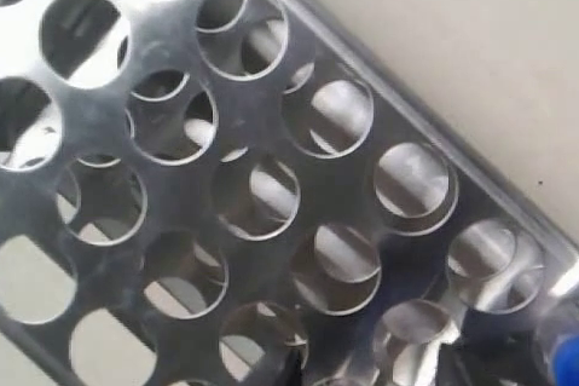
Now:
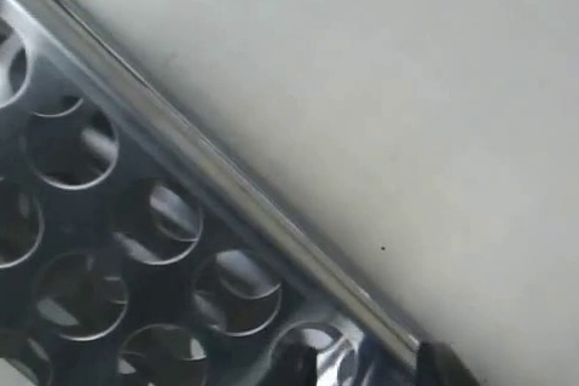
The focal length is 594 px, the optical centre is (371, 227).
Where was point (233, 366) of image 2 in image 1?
[408, 268]
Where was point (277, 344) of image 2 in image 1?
[454, 244]
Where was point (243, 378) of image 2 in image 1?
[418, 281]
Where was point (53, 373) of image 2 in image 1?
[229, 274]
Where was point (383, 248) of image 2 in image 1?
[541, 182]
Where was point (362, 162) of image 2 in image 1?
[518, 83]
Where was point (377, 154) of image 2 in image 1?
[536, 73]
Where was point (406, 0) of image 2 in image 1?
out of view
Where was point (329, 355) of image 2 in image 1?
[513, 256]
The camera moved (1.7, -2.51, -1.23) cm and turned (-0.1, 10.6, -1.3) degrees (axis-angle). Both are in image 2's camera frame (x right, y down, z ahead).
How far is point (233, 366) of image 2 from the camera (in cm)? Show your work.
In image 1: (408, 268)
Lens distortion: small
Without the rotation = (408, 268) rotated by (0.1, -10.6, 1.3) degrees = (297, 267)
Parallax in y = 267 − 366 = -99 px
Pixels from centre = 267 − 227 = 40 px
Depth = (focal length × move down − pixels from centre × move ahead) / parallax = (594 × (-2.51) − 40 × (-1.23)) / (-99) = (-1490.94 − (-49.2)) / (-99) = -1441.74 / (-99) = 14.6 cm
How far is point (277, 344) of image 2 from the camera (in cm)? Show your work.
In image 1: (454, 244)
Lens distortion: small
Without the rotation = (454, 244) rotated by (0.1, -10.6, 1.3) degrees = (343, 243)
Parallax in y = 243 − 344 = -101 px
Pixels from centre = 243 − 227 = 16 px
Depth = (focal length × move down − pixels from centre × move ahead) / parallax = (594 × (-2.51) − 16 × (-1.23)) / (-101) = (-1490.94 − (-19.68)) / (-101) = -1471.26 / (-101) = 14.6 cm
